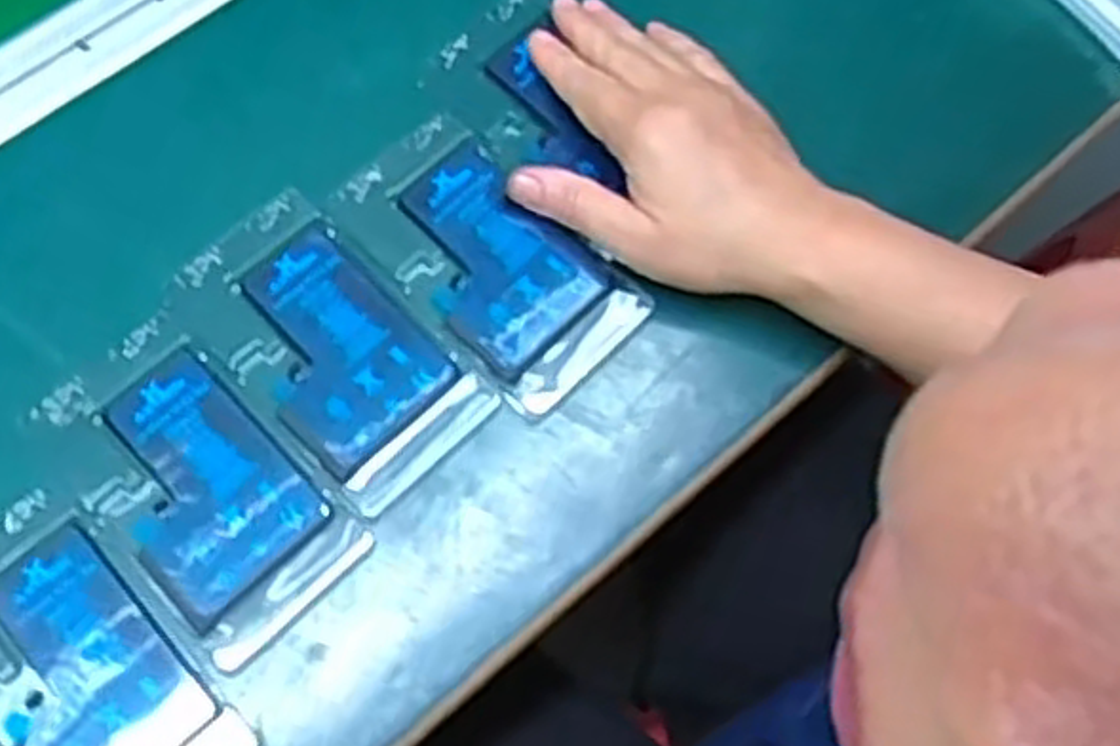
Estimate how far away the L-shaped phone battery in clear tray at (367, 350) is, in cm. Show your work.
Endpoints: (250, 268), (436, 464)
True size ≈ 10.9 cm
Apparent size = √((436 − 250)² + (464 − 268)²) = 270 px
Focal length ≈ 1210 px
Depth = focal length × true size / apparent size = 1210 × 10.9 / 270 = 48.8 cm
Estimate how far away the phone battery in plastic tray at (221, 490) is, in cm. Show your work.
Endpoints: (109, 402), (306, 612)
True size ≈ 11.0 cm
Apparent size = √((306 − 109)² + (612 − 402)²) = 288 px
Depth = focal length × true size / apparent size = 1210 × 11.0 / 288 = 46.2 cm
